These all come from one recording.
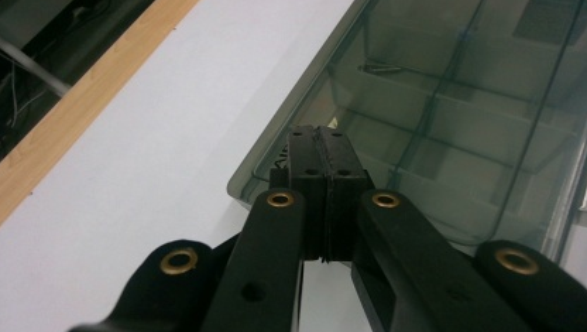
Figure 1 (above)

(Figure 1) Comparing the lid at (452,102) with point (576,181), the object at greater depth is the lid at (452,102).
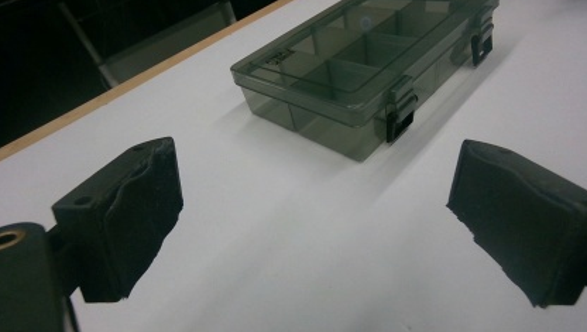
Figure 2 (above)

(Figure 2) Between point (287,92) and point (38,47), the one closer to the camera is point (287,92).
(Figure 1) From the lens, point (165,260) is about 6.1 cm away.
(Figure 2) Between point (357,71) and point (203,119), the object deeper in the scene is point (203,119).
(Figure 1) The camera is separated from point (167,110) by 26.5 cm.
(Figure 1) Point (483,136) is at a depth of 16.9 cm.
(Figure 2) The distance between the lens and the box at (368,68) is 21.4 cm.
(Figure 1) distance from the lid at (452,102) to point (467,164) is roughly 4.6 cm
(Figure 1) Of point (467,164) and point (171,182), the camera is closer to point (467,164).
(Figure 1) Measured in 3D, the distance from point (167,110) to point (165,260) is 23.0 cm.
